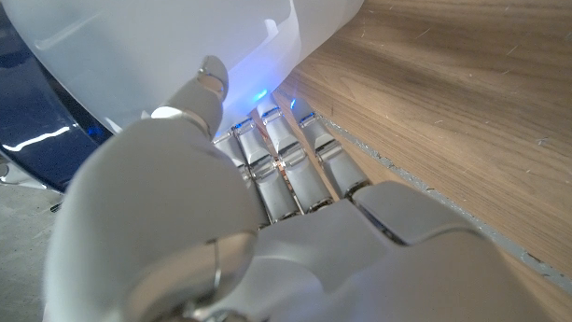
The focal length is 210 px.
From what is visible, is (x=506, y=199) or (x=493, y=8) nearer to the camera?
(x=493, y=8)

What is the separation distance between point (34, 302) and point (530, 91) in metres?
1.864

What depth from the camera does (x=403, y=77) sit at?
0.249 meters

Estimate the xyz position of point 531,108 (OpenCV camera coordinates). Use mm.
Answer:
(198, -38, 172)

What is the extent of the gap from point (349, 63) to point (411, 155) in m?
0.149

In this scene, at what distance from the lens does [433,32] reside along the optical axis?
0.202 meters

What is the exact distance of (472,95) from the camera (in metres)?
0.201

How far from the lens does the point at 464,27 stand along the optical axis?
0.597 feet

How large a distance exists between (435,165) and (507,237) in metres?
0.102

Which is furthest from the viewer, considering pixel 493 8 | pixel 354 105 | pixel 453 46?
pixel 354 105

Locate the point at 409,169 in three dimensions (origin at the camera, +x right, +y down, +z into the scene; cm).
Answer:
(18.3, 1.2, 31.3)

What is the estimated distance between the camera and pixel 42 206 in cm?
85.0

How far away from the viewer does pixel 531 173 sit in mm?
194

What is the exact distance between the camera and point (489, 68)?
0.181 meters

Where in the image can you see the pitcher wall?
(176, 49)

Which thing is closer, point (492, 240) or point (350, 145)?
point (492, 240)

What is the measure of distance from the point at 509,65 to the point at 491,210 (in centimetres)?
15.1

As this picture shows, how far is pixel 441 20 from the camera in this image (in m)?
0.192
